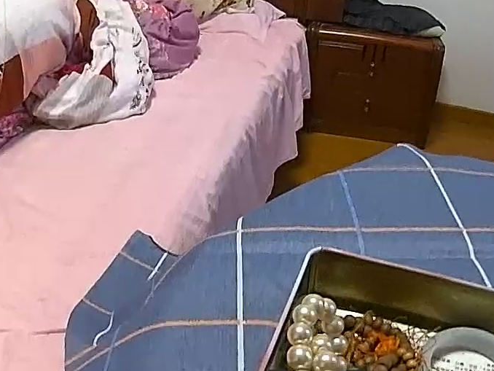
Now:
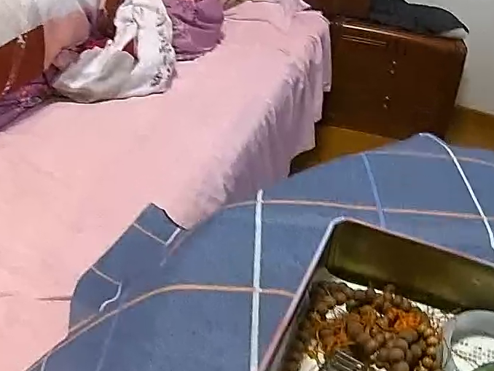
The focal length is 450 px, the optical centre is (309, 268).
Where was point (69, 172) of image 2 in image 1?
[55, 202]
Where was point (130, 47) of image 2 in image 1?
[107, 70]
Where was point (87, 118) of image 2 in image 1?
[68, 145]
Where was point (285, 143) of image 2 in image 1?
[267, 155]
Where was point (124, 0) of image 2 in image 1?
[99, 22]
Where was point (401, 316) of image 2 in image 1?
[382, 339]
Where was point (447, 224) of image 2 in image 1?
[426, 240]
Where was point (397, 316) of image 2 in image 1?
[377, 340]
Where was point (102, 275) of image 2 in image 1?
[94, 306]
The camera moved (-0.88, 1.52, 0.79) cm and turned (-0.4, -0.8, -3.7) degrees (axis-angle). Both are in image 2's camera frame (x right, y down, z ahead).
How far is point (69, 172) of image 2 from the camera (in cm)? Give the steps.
Match in image 1: (55, 202)
Lens distortion: too large to triangulate
Estimated depth ~ 59.7 cm
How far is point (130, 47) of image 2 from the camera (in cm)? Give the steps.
Match in image 1: (107, 70)
Lens distortion: too large to triangulate
Estimated depth ~ 82.3 cm
